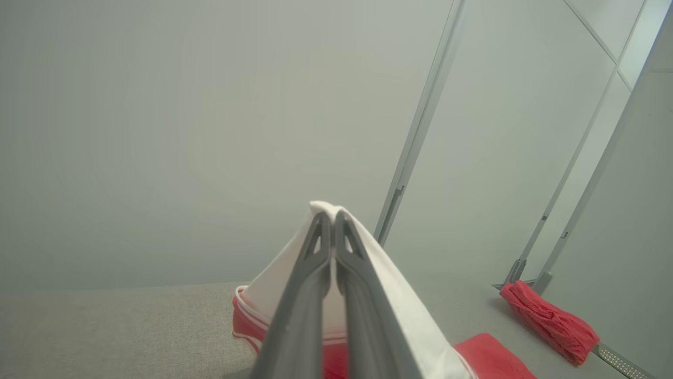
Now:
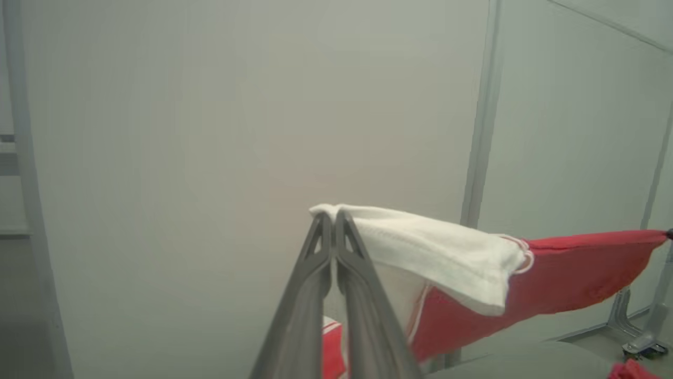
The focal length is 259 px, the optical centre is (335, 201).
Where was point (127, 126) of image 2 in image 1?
out of view
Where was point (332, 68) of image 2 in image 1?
out of view
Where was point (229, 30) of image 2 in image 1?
out of view
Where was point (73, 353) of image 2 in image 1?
out of view
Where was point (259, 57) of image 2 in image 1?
out of view
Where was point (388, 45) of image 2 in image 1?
out of view
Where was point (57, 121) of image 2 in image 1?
out of view
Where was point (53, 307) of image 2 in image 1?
out of view
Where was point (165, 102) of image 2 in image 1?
out of view
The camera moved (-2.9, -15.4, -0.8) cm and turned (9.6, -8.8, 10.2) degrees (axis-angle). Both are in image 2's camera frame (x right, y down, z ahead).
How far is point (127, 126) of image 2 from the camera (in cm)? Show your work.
Same point in image 1: out of view, so can't triangulate
Depth ≈ 34.9 cm
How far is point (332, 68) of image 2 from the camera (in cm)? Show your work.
Same point in image 1: out of view, so can't triangulate
Depth ≈ 40.0 cm
